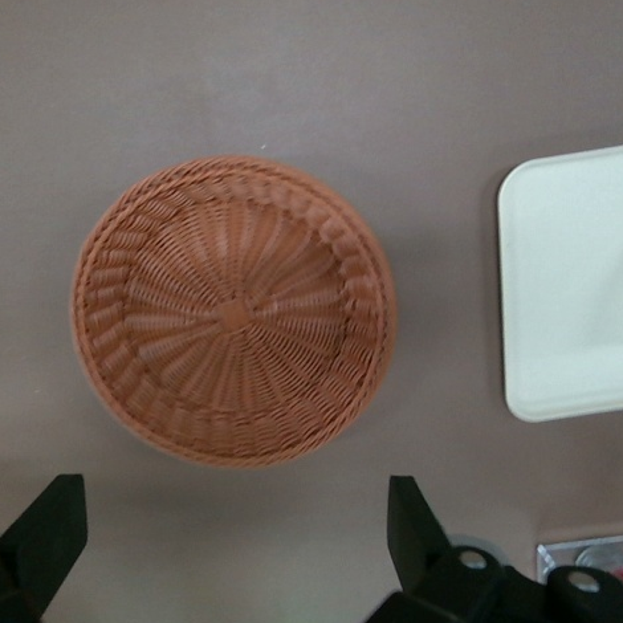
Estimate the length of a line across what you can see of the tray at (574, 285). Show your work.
True span ≈ 26.9 cm
Opposite edges: (597, 150), (606, 411)
Span in the image = √((606 − 597)² + (411 − 150)²) = 261 px
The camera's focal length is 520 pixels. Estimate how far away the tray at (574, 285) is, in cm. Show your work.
Depth = focal length × true span ÷ span in the image = 520 × 26.9 ÷ 261 = 53.6 cm
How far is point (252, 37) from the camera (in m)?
0.450
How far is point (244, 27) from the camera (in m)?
0.448
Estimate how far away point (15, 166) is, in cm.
48.0
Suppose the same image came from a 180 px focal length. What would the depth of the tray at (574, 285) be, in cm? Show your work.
Depth = focal length × true span ÷ span in the image = 180 × 26.9 ÷ 261 = 18.6 cm
